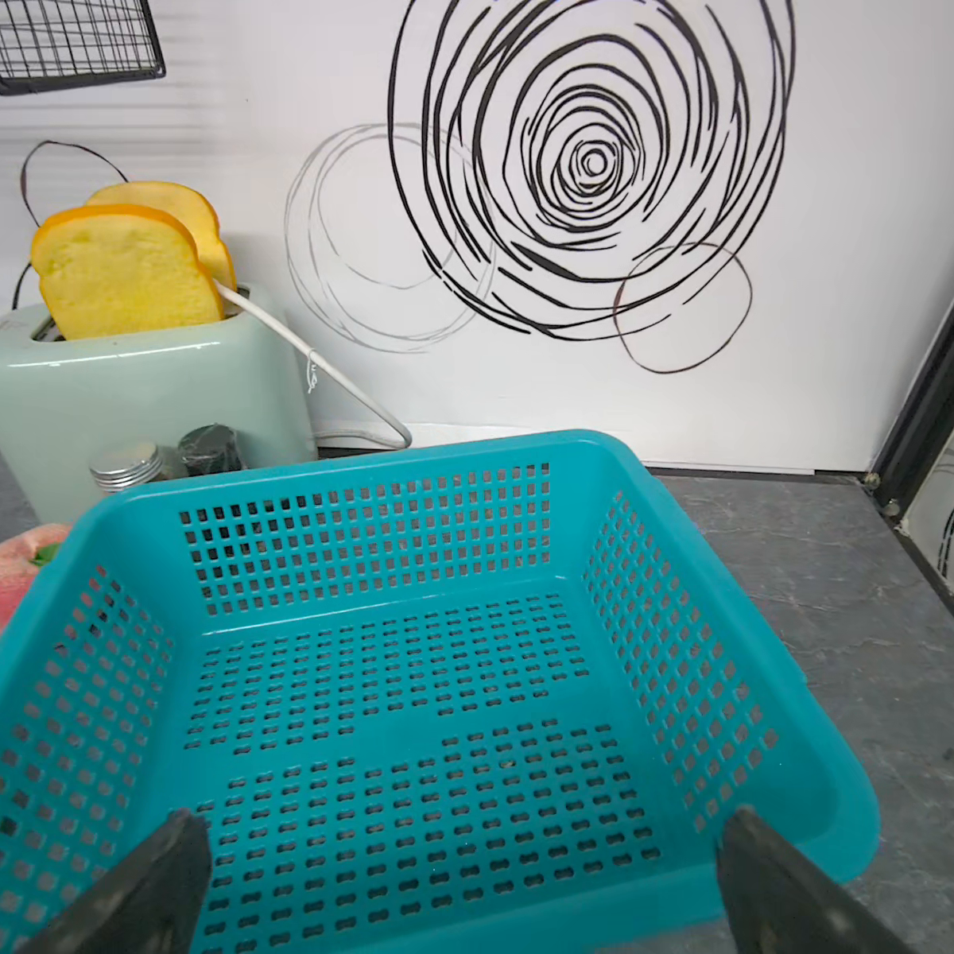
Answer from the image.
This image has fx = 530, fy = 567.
Is the basket @ (x=440, y=664) on the left or right of the gripper as seen in the photo? Left.
Looking down the gripper's axis, how far ahead of the tips is the basket @ (x=440, y=664)? 20.3cm.
